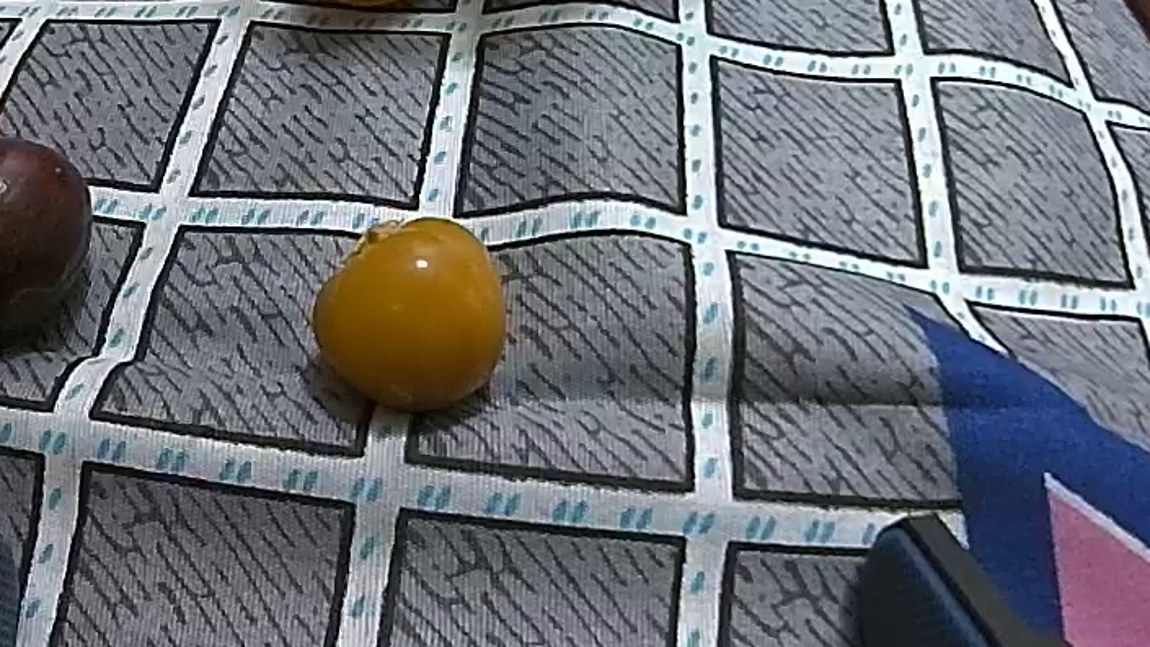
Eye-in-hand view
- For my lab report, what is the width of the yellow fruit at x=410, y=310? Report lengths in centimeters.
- Roughly 2.2 centimeters.
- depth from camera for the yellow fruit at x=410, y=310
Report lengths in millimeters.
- Roughly 112 millimeters.
